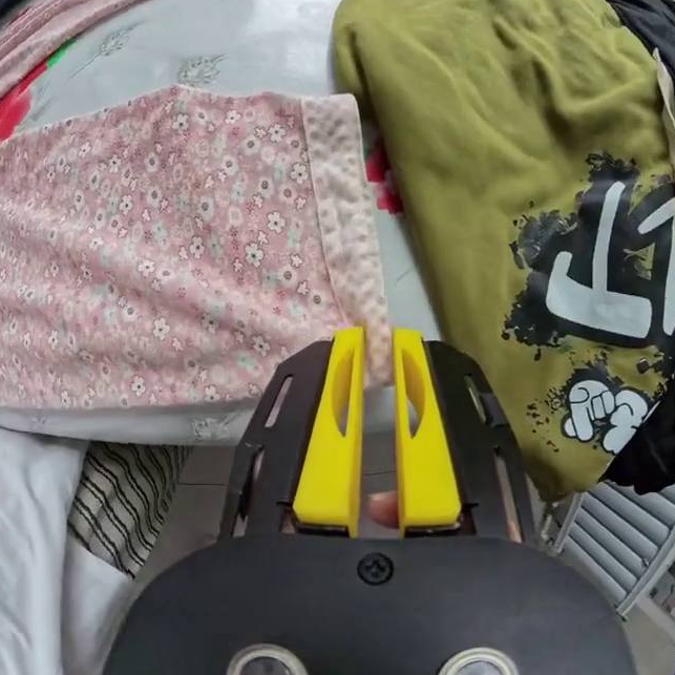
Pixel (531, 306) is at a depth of 16.7 centimetres.
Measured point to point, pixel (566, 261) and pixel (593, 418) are 10.7 centimetres apart.
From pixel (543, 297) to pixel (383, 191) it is 12.6 centimetres.
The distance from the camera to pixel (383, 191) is 16.7 centimetres.
